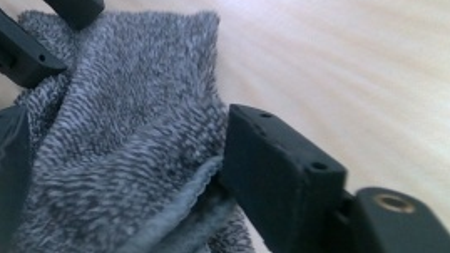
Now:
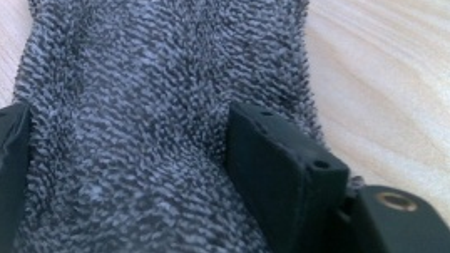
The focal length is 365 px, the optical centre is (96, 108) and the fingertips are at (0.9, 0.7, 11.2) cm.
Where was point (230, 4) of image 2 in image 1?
[159, 60]
